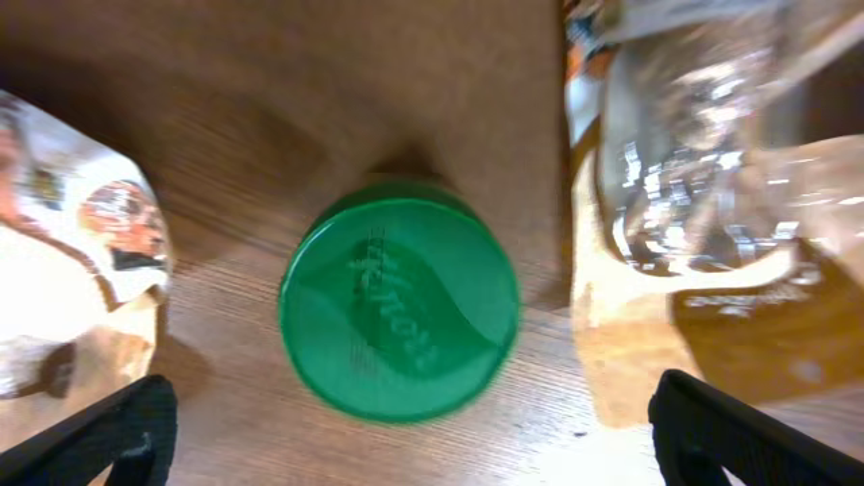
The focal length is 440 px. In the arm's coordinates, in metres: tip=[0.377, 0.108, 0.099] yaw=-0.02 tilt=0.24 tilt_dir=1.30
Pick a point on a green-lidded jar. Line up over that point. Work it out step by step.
Green-lidded jar: pixel (400, 296)
Where the gripper would land: (423, 347)
Offset right in the picture ≈ -0.006 m
Offset up in the picture ≈ 0.015 m
Picture right, in the arm's axes = (cos(yaw), sin(yaw)) = (cos(-0.02), sin(-0.02)) = (1.000, -0.020)
Picture up, in the arm's axes = (-sin(yaw), cos(yaw)) = (0.020, 1.000)
Move = offset right * picture right + offset up * picture up = -0.006 * (1.000, -0.020) + 0.015 * (0.020, 1.000) = (-0.006, 0.015) m
Goal = tip + move = (0.377, 0.108) + (-0.006, 0.015) = (0.371, 0.123) m
Length of the move = sqrt((-0.006)^2 + 0.015^2) = 0.016 m
Lined up to begin with (within 0.02 m)? 0.016 < 0.02, so yes
